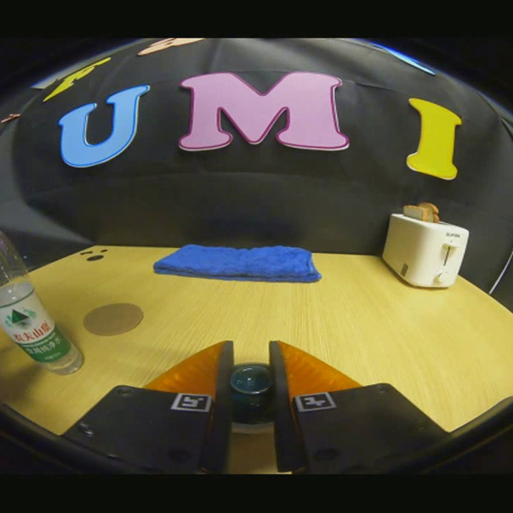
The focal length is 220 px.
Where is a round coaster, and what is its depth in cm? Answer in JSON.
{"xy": [110, 319], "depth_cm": 26.0}
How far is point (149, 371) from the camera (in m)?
0.185
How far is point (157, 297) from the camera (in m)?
0.333
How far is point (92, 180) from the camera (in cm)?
44.0
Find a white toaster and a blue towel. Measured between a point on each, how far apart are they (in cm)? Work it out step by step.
White toaster: at (424, 244), depth ~ 30.3 cm
Blue towel: at (278, 262), depth ~ 44.3 cm
Gap across the image ~ 28.2 cm
Depth gap = 44.3 - 30.3 = 14.0 cm
Straight-line distance = sqrt(gap across the image**2 + depth gap**2) = sqrt(28.2**2 + 14.0**2) = 31.5 cm
